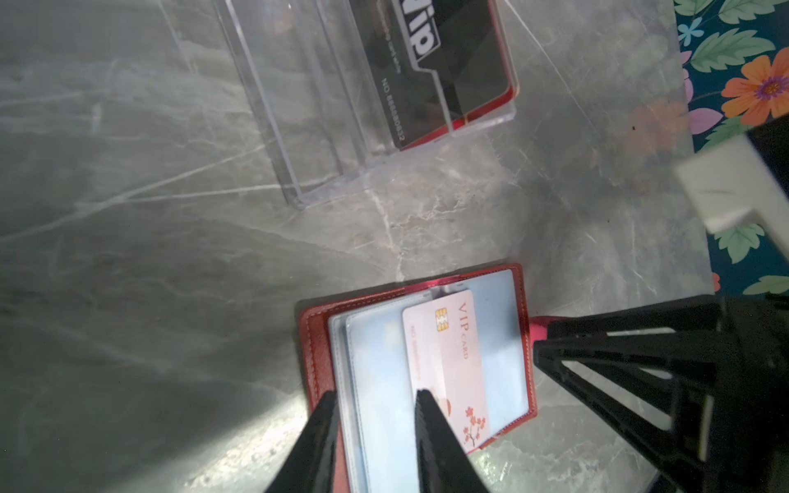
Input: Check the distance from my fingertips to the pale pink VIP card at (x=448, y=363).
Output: 87 mm.
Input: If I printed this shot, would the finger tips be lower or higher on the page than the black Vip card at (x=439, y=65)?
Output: Lower.
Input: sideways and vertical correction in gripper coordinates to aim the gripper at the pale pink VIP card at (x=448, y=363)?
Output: Right 43 mm, then down 47 mm.
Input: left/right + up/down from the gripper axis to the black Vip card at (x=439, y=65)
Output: Right 26 mm, then up 100 mm.
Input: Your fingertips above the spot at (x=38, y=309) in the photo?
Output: No.
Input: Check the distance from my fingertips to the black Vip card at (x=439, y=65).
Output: 128 mm.
